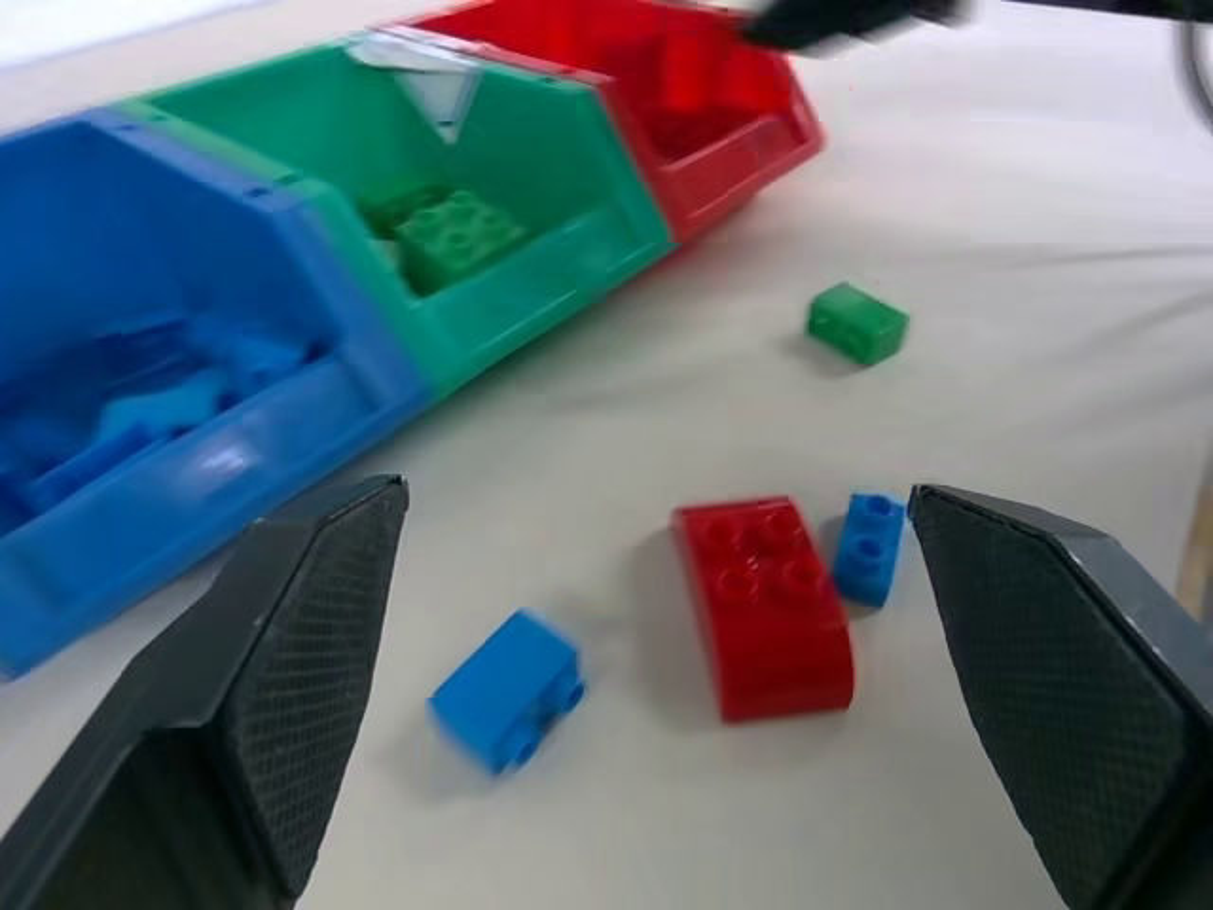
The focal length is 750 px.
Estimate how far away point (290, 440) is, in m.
0.20
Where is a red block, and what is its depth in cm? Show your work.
Location: (762, 603)
Endpoints: (741, 501), (796, 714)
Apparent size = √((796 - 741)² + (714 - 501)²) = 220 px
Real size ≈ 5.6 cm
Depth = focal length · real size / apparent size = 750 · 5.6 / 220 = 19.1 cm
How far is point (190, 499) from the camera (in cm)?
18.7
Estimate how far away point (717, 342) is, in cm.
28.1
